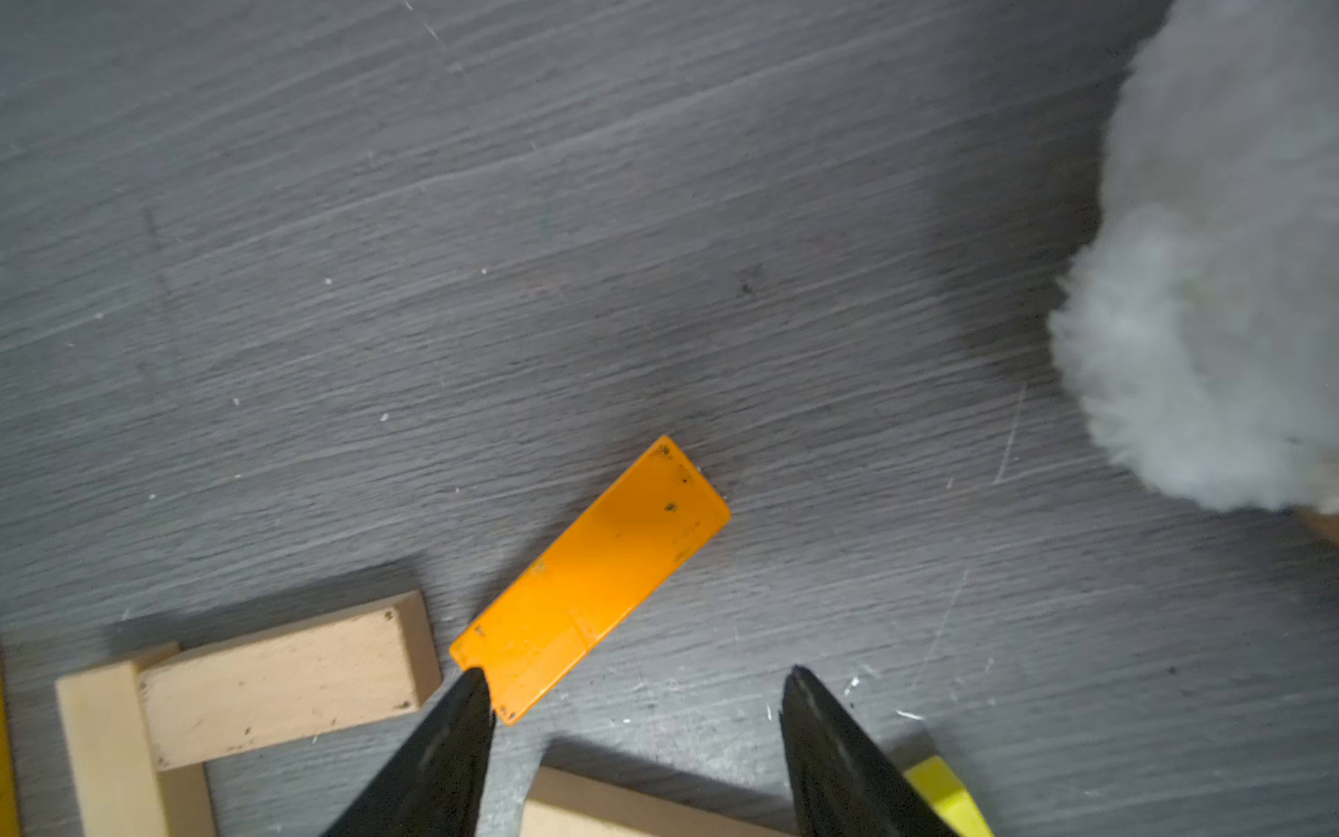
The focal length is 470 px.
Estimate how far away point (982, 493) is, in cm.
13.6
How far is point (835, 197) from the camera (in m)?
0.142
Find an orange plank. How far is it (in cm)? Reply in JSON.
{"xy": [662, 510], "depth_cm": 13.3}
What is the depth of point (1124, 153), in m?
0.098
